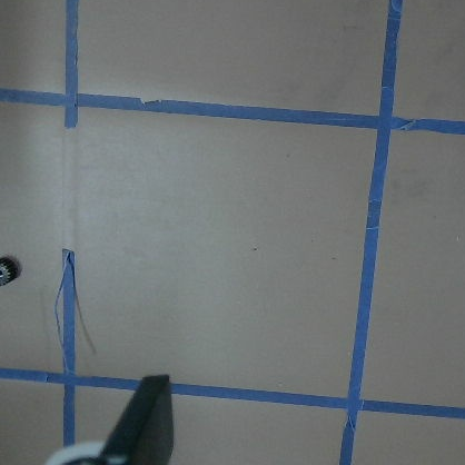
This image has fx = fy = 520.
Question: the depth at the small dark bearing gear?
[a] 294 millimeters
[b] 425 millimeters
Answer: b

Question: how much do we shift the wrist sideways to center the fingers on the small dark bearing gear
[a] 247 millimeters right
[b] 247 millimeters left
Answer: b

